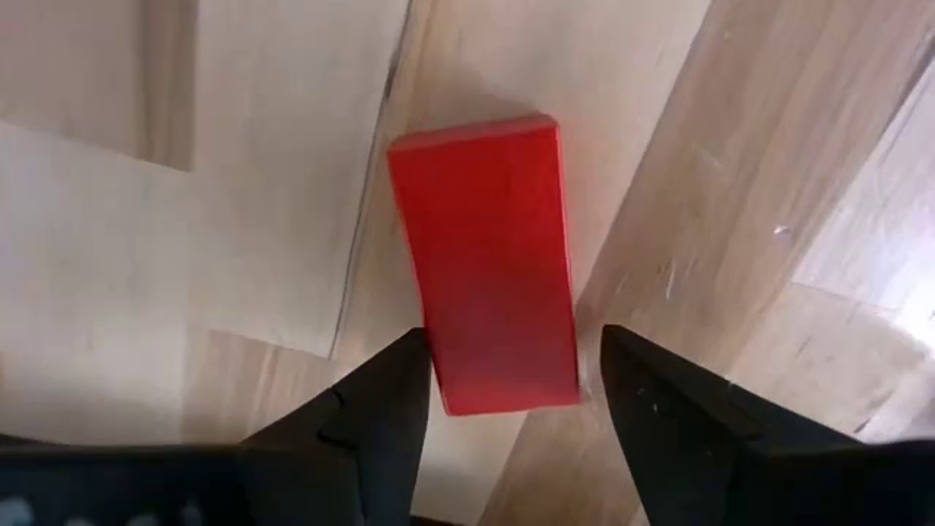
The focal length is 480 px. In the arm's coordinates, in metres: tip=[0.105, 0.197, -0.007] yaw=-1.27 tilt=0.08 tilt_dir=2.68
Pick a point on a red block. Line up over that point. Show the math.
Red block: pixel (485, 263)
Going straight down, the gripper lands at: (522, 345)
Error right in the picture: about -0.008 m
Error up in the picture: about 0.024 m
Picture right, in the arm's axes = (cos(yaw), sin(yaw)) = (cos(-1.27), sin(-1.27)) = (0.296, -0.955)
Picture up, in the arm's axes = (-sin(yaw), cos(yaw)) = (0.955, 0.296)
Move = error right * picture right + error up * picture up = -0.008 * (0.296, -0.955) + 0.024 * (0.955, 0.296) = (0.021, 0.015) m
Goal = tip + move = (0.105, 0.197) + (0.021, 0.015) = (0.126, 0.212) m
Length of the move = sqrt(0.021^2 + 0.015^2) = 0.026 m
Lined up before moving (within 0.02 m)? 0.026 >= 0.02, so no
